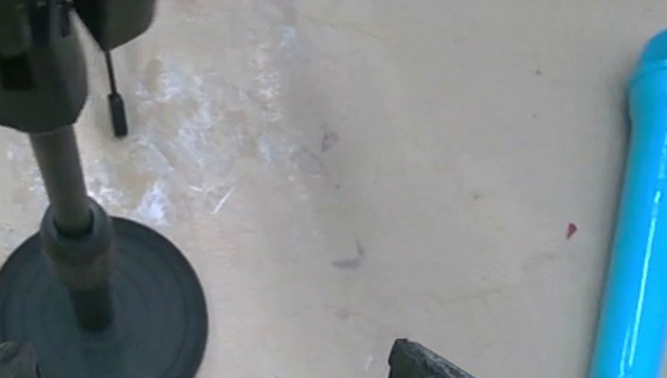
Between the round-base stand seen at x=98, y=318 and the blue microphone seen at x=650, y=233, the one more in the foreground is the round-base stand.
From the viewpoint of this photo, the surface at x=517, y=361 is 40.4 cm away.
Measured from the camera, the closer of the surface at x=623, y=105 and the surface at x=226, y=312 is the surface at x=226, y=312.
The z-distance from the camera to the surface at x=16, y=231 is 36.3 cm.
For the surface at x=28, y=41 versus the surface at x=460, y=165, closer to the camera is the surface at x=28, y=41.
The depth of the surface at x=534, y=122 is 46.8 cm.
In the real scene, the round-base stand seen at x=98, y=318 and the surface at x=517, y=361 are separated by 22.1 cm, point to point.
